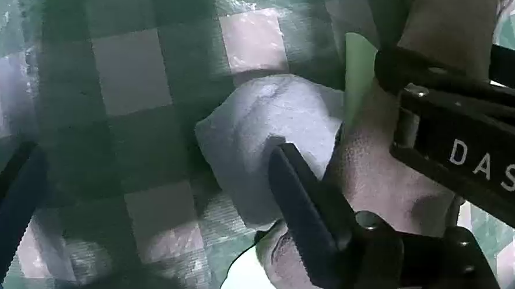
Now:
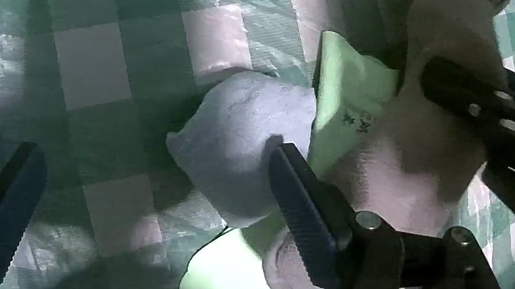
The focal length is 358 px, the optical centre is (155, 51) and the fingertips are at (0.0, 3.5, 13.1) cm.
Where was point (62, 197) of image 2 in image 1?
[101, 206]
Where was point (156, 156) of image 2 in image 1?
[193, 160]
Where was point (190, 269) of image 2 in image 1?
[230, 274]
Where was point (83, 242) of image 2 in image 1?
[123, 250]
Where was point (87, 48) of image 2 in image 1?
[126, 54]
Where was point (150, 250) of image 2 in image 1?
[191, 256]
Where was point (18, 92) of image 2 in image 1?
[56, 101]
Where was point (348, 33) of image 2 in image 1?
[378, 34]
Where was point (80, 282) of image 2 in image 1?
out of view
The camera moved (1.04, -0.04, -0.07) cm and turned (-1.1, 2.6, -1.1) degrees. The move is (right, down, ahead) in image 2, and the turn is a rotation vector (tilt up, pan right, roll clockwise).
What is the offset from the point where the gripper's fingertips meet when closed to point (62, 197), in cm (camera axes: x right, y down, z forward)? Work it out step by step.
Same point in image 1: (101, 206)
Lens distortion: too large to triangulate
Estimated depth ≈ 14.7 cm
Right of the camera ≈ -4.2 cm
Down from the camera ≈ 6.5 cm
From the fingertips = (right, down, depth) - fingertips = (-4.2, 6.5, 14.7) - (0.0, 3.5, 13.1) = (-4.2, 3.0, 1.6) cm
Between the fingers? no
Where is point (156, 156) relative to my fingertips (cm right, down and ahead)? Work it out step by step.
Same point in image 1: (193, 160)
Lens distortion: too large to triangulate
Estimated depth ≈ 15.8 cm
Right of the camera ≈ 0.0 cm
Down from the camera ≈ 4.8 cm
From the fingertips = (right, down, depth) - fingertips = (0.0, 4.8, 15.8) - (0.0, 3.5, 13.1) = (0.0, 1.3, 2.7) cm
Between the fingers? no
